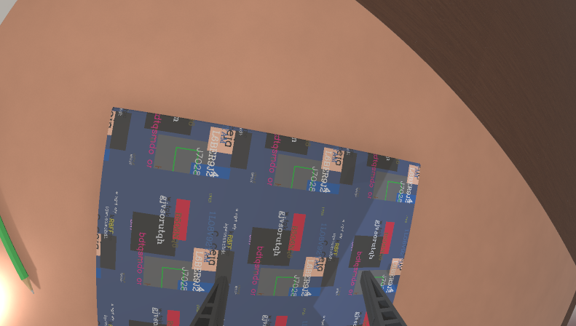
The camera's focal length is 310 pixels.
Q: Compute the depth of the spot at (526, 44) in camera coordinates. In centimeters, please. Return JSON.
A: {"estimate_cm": 165.2}
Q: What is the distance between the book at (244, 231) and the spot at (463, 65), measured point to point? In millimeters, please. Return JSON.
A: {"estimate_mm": 1645}
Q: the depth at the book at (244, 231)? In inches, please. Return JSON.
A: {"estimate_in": 7.2}
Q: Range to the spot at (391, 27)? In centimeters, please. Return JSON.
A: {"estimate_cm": 123.9}
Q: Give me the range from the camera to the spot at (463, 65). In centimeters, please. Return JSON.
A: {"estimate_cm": 139.5}
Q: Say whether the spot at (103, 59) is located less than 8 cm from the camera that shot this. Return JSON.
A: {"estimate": false}
